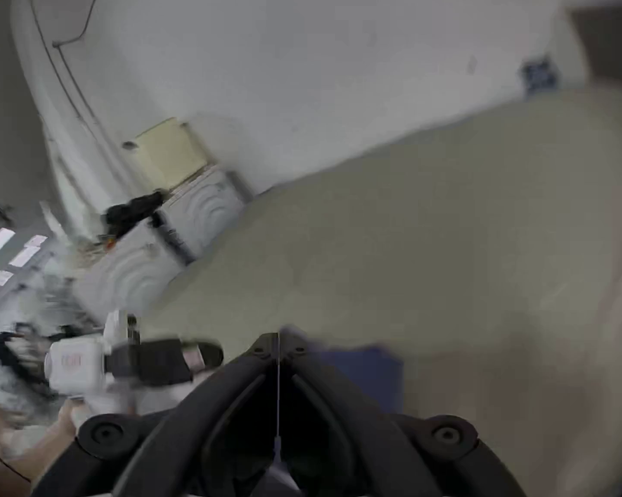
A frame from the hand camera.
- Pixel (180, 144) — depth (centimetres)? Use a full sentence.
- From the lens, pixel (180, 144) is about 142.4 centimetres away.
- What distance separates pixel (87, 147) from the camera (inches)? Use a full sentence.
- Looking through the camera, pixel (87, 147) is about 55.1 inches away.
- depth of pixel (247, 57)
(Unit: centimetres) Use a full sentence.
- Pixel (247, 57) is at a depth of 102.3 centimetres.
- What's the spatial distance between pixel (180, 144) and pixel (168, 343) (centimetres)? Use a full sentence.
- The Euclidean distance from pixel (180, 144) to pixel (168, 343) measures 164.2 centimetres.
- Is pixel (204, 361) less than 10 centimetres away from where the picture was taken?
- No
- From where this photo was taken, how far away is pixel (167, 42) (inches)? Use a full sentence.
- The distance between the lens and pixel (167, 42) is 41.5 inches.
